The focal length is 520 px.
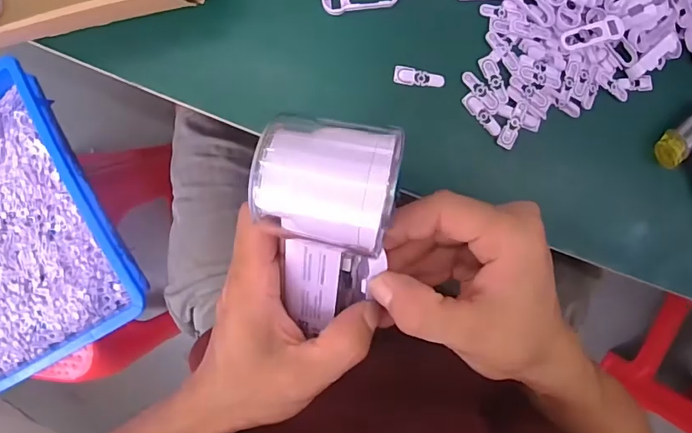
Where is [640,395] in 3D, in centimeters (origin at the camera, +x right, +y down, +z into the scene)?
(64.6, 41.7, 95.0)

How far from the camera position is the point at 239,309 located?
246 millimetres

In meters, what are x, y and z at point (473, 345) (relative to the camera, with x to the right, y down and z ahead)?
(0.061, 0.064, 0.238)

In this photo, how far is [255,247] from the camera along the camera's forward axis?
9.95 inches

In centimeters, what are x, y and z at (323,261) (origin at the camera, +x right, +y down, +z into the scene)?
(-1.1, 2.2, 24.7)

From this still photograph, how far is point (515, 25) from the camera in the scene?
32.4cm

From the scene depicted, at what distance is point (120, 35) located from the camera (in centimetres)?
33.9

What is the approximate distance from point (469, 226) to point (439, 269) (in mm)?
50

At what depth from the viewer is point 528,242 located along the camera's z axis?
232 millimetres

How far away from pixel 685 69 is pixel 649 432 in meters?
0.286

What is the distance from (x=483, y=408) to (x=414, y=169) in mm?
179

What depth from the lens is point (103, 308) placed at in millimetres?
611

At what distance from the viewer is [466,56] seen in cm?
33.1

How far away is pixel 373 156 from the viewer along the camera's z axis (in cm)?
21.0

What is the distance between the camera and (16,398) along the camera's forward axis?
1011 millimetres
